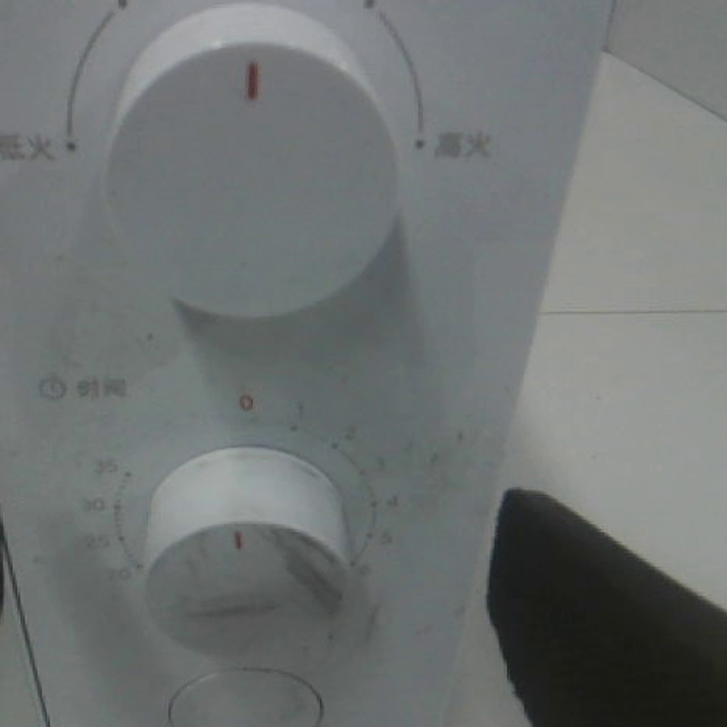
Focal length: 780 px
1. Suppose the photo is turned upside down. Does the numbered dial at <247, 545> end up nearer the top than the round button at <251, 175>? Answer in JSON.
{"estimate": "yes"}
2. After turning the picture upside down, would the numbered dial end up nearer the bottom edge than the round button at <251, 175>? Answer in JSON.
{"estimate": "no"}
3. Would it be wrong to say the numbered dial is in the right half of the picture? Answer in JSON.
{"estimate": "yes"}
